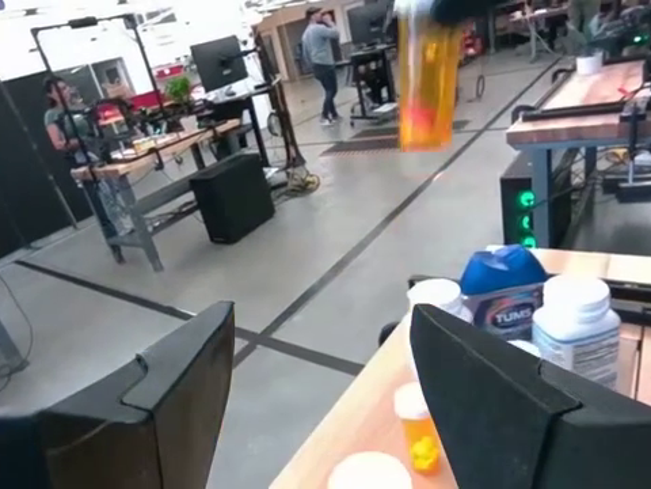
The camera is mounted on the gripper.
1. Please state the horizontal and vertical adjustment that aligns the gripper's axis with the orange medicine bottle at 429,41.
Slide 4.5 centimetres to the right and 7.3 centimetres up.
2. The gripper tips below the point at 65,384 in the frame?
No.
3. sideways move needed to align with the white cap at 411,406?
Maybe 6.7 centimetres to the right.
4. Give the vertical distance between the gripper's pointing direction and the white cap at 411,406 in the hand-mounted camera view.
Roughly 13.9 centimetres down.
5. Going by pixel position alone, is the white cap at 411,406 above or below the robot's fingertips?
In the shot, the white cap at 411,406 is below the robot's fingertips.
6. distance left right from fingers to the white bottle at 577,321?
About 18.9 centimetres to the right, I think.
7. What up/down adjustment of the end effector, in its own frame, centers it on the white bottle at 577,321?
In the gripper frame, the vertical correction needed to align with the white bottle at 577,321 is 9.7 centimetres down.
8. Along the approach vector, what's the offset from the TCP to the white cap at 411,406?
13.7 centimetres or so.
